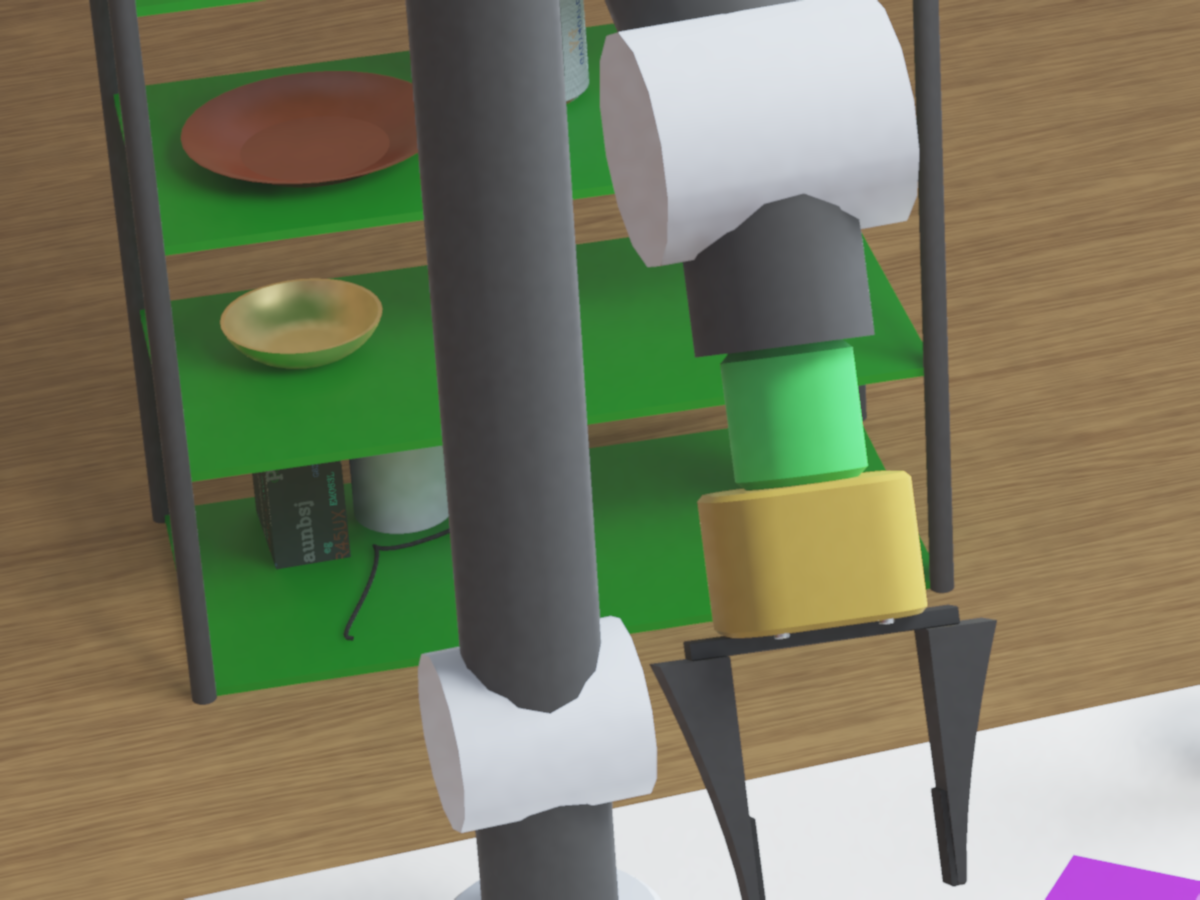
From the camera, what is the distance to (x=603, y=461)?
12.681ft

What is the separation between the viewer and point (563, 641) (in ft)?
6.231

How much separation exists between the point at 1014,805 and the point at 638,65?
0.746 meters

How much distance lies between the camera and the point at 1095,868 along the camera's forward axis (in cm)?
196.3

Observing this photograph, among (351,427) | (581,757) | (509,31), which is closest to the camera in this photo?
(509,31)

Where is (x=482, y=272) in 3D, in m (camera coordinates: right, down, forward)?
(-0.046, -0.069, 1.810)

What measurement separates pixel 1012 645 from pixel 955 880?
2111 millimetres

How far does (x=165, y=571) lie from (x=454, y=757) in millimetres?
1872

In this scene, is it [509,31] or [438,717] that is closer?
[509,31]

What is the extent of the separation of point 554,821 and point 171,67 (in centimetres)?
278.5

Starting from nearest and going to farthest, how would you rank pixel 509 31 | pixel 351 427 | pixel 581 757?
1. pixel 509 31
2. pixel 581 757
3. pixel 351 427

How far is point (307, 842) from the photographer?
3.406 m

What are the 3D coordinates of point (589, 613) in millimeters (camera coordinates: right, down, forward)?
(-4, 67, 1906)

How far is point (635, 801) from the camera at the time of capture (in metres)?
3.427

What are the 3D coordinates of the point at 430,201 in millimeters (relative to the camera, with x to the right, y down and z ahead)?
(-66, -97, 1811)

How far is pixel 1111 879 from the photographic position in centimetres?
195.5

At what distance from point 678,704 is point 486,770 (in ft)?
1.467

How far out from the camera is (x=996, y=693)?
352.8 centimetres

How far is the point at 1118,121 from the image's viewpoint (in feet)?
14.431

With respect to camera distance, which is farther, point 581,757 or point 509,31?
point 581,757

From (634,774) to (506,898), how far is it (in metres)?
0.083

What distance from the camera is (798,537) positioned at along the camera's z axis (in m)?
1.457

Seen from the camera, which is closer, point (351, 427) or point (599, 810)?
point (599, 810)
